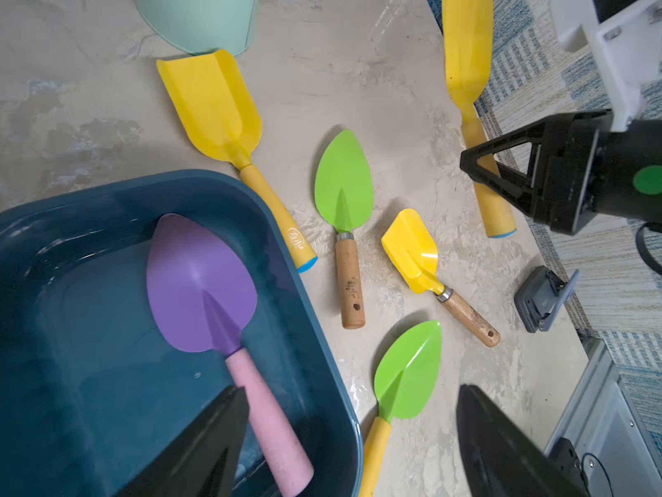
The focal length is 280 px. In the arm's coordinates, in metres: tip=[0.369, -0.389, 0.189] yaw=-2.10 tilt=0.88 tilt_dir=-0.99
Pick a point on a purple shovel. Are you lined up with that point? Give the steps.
Purple shovel: at (200, 283)
Where the gripper would land if lowered vertically: (262, 358)
Offset right in the picture ≈ -0.052 m
Offset up in the picture ≈ 0.054 m
Picture right, in the arm's axes = (cos(yaw), sin(yaw)) = (cos(-2.10), sin(-2.10)) = (-0.505, -0.863)
Picture up, in the arm's axes = (-sin(yaw), cos(yaw)) = (0.863, -0.505)
Move = offset right × picture right + offset up × picture up = -0.052 × (-0.505, -0.863) + 0.054 × (0.863, -0.505) = (0.073, 0.018) m
Goal = tip + move = (0.369, -0.389) + (0.073, 0.018) = (0.442, -0.371) m
Length of the move = √(0.073² + 0.018²) = 0.075 m
Lined up (within 0.02 m)? 0.075 ≥ 0.02, so no
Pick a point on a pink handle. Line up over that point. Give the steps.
Pink handle: at (285, 456)
Where the gripper would land if lowered vertically: (262, 358)
Offset right in the picture ≈ 0.015 m
Offset up in the picture ≈ -0.058 m
Picture right, in the arm's axes = (cos(yaw), sin(yaw)) = (cos(-2.10), sin(-2.10)) = (-0.505, -0.863)
Picture up, in the arm's axes = (-sin(yaw), cos(yaw)) = (0.863, -0.505)
Move = offset right × picture right + offset up × picture up = 0.015 × (-0.505, -0.863) + (-0.058) × (0.863, -0.505) = (-0.058, 0.016) m
Goal = tip + move = (0.369, -0.389) + (-0.058, 0.016) = (0.311, -0.373) m
Length of the move = √((-0.058)² + 0.016²) = 0.060 m
Lined up before the move (within 0.02 m)? 0.060 ≥ 0.02, so no
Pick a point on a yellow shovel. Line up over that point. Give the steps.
Yellow shovel: at (202, 80)
Where the gripper would land if lowered vertically: (262, 358)
Offset right in the picture ≈ -0.073 m
Offset up in the picture ≈ 0.220 m
Picture right, in the arm's axes = (cos(yaw), sin(yaw)) = (cos(-2.10), sin(-2.10)) = (-0.505, -0.863)
Picture up, in the arm's axes = (-sin(yaw), cos(yaw)) = (0.863, -0.505)
Move = offset right × picture right + offset up × picture up = -0.073 × (-0.505, -0.863) + 0.220 × (0.863, -0.505) = (0.227, -0.048) m
Goal = tip + move = (0.369, -0.389) + (0.227, -0.048) = (0.596, -0.437) m
Length of the move = √(0.227² + (-0.048)²) = 0.232 m
Lined up before the move (within 0.02 m)? 0.232 ≥ 0.02, so no
